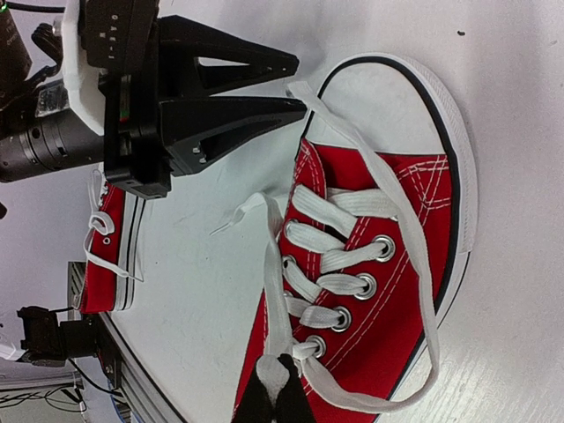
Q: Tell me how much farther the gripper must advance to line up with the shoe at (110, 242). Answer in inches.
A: 8.2
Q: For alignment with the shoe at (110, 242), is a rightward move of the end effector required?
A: nope
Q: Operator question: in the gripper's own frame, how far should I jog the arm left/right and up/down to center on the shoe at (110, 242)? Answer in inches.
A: 7.7 to the left, then 3.4 down
